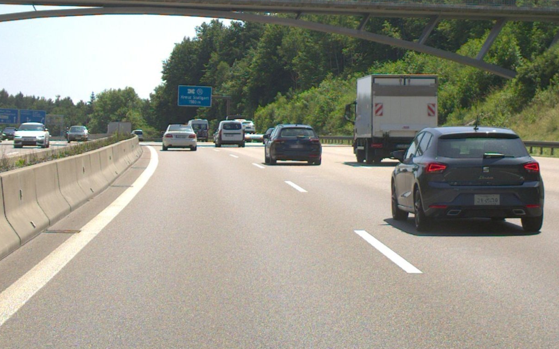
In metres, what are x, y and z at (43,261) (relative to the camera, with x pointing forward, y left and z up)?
(16.60, 2.49, -0.91)

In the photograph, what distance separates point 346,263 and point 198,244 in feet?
9.19

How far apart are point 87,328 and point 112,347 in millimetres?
1127

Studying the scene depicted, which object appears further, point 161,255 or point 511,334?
point 161,255

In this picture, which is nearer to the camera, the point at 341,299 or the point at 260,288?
the point at 341,299

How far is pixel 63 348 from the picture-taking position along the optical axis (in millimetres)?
10384

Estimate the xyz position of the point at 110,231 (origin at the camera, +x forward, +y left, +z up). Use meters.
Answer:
(20.87, 2.24, -0.74)

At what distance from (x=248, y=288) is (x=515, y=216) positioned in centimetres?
642

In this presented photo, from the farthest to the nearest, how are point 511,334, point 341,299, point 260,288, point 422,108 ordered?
point 422,108 → point 260,288 → point 341,299 → point 511,334

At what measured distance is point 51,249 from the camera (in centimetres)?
1792

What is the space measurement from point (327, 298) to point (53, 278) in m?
2.91

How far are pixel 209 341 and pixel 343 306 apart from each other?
234 cm

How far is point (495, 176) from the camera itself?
19.7 metres

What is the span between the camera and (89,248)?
59.7ft

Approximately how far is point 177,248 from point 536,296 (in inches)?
237

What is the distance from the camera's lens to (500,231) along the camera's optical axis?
21500mm

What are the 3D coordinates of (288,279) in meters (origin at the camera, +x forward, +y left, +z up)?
(14.88, -0.08, -0.99)

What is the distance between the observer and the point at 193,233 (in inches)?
819

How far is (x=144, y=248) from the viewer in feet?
60.3

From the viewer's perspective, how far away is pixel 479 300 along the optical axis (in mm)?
13346

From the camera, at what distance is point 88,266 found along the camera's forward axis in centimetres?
1598

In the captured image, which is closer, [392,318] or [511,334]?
[511,334]

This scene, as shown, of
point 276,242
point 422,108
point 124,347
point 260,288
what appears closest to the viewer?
point 124,347
